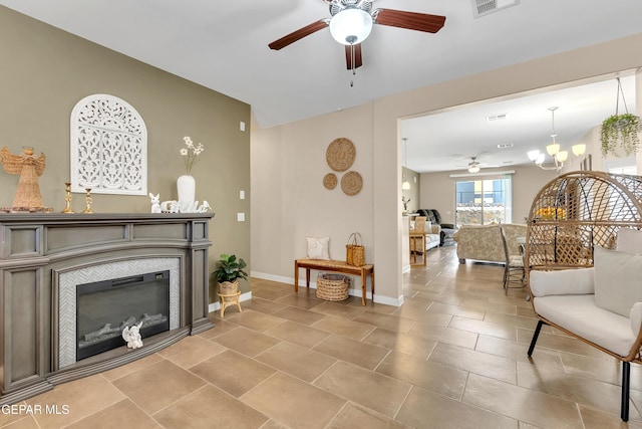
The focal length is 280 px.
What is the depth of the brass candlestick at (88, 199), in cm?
226.6
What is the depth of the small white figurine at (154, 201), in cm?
269.9
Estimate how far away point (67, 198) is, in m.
2.189
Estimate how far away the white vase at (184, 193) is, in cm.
293.4
